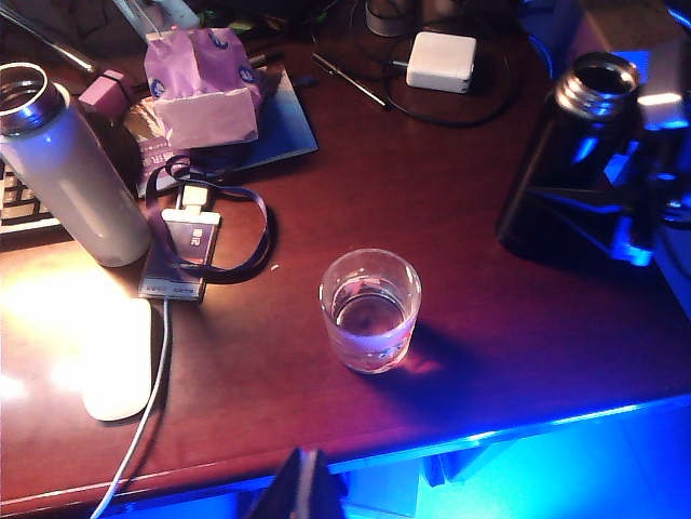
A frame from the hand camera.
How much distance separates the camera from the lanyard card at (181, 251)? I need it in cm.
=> around 50 centimetres
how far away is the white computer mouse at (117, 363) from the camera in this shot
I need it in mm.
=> around 442 millimetres
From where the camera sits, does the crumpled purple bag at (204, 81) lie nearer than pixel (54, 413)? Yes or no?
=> no
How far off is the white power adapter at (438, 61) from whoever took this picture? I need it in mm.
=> around 610 millimetres
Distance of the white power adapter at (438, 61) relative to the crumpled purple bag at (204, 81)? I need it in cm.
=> around 29 centimetres
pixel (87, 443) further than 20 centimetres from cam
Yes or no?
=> yes
